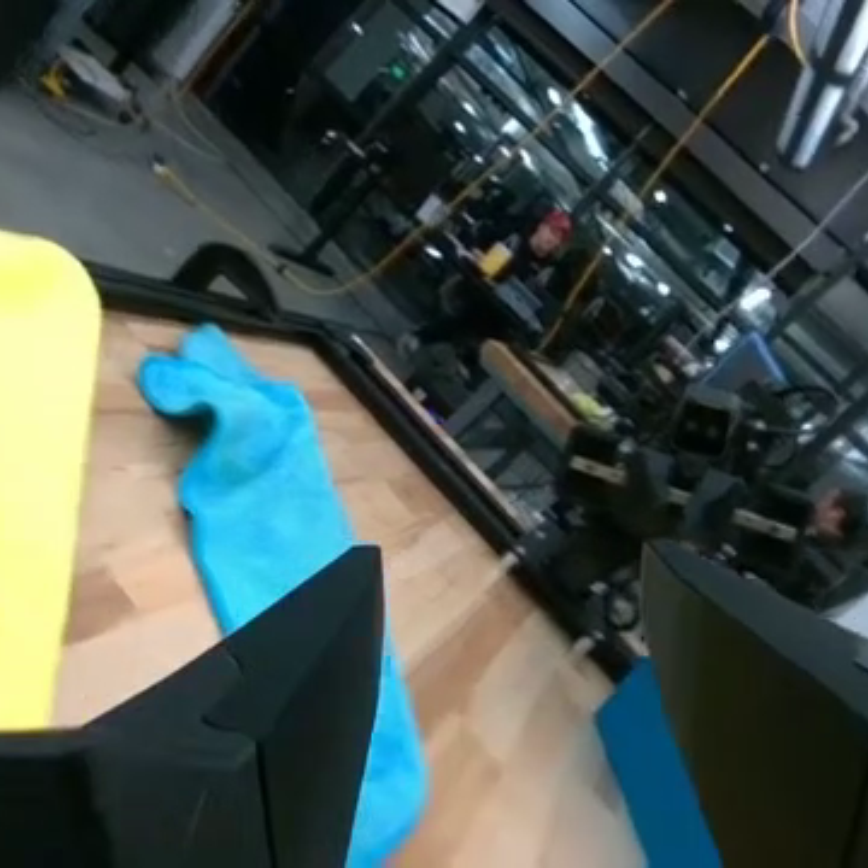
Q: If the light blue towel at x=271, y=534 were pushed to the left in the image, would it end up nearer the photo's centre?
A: no
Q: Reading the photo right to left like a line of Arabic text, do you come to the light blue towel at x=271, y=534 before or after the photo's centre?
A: after
